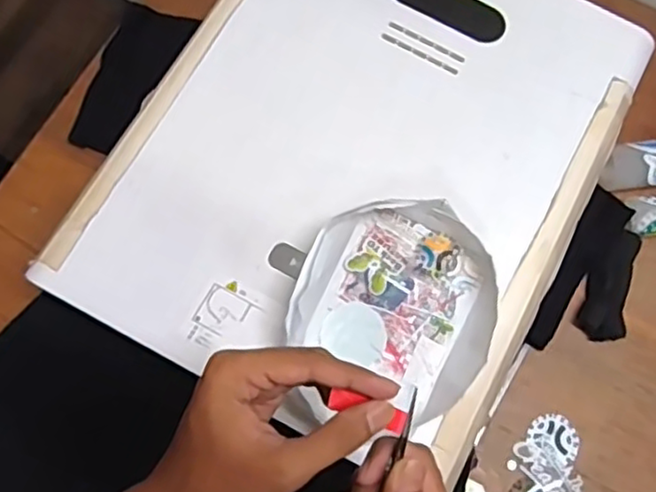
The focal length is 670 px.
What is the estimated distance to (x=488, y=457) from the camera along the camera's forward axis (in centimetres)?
70.8

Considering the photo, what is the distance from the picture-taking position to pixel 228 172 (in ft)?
1.998

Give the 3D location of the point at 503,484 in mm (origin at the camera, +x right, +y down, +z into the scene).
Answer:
(185, 250, 700)

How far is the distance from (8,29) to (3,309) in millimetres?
1274

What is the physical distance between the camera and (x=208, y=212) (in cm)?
60.0

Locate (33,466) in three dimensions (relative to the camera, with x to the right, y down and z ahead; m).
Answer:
(-0.265, 0.199, 0.628)

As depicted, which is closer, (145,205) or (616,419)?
(145,205)

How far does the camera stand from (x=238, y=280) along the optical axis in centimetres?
58.2

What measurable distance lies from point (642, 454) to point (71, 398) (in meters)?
0.585

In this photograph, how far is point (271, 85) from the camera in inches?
24.94

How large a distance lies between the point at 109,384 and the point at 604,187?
0.578 metres

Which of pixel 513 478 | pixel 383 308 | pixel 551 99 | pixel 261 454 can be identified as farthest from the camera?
pixel 513 478

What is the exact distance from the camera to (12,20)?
176.0cm

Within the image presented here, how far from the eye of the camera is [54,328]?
654 millimetres

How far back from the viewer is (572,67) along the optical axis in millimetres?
631

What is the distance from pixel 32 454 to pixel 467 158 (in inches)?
18.89

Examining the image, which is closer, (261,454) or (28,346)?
(261,454)

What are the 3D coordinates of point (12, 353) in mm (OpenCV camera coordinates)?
(-300, 102, 663)

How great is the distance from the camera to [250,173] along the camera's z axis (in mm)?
610

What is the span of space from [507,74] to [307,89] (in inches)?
7.60

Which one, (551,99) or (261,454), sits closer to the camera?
(261,454)

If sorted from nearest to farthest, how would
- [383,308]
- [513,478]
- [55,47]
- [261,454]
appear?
1. [261,454]
2. [383,308]
3. [513,478]
4. [55,47]

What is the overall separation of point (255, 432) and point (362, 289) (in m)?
0.235
